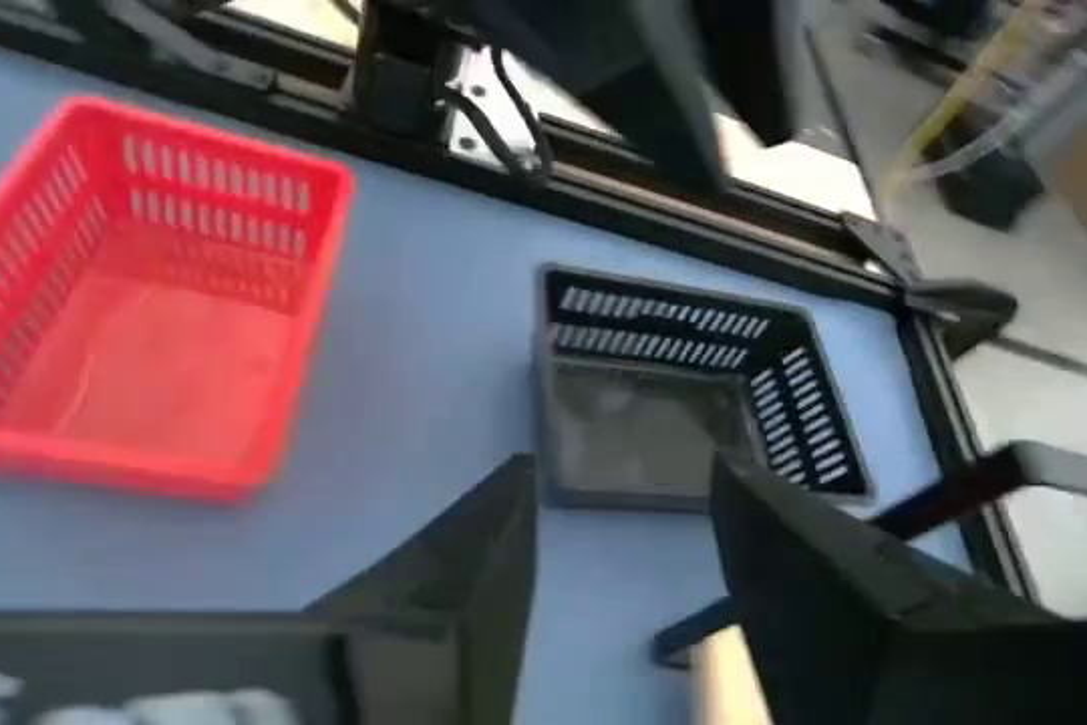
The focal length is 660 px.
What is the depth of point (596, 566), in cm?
28.3
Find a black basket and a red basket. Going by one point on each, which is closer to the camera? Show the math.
Black basket: pixel (685, 375), depth ≈ 36.4 cm
Red basket: pixel (125, 282), depth ≈ 27.2 cm
Comparison: 27.2 < 36.4
Answer: red basket
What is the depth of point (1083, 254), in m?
2.63
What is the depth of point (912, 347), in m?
0.45
